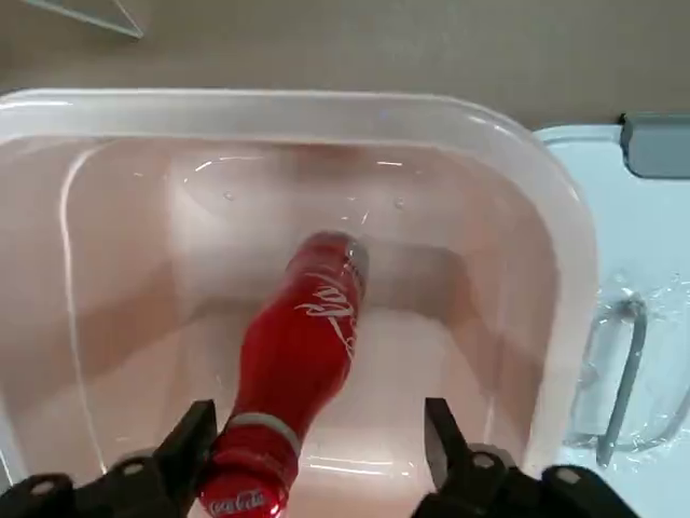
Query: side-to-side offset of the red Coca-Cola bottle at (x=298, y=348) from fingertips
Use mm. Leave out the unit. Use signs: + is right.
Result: -11
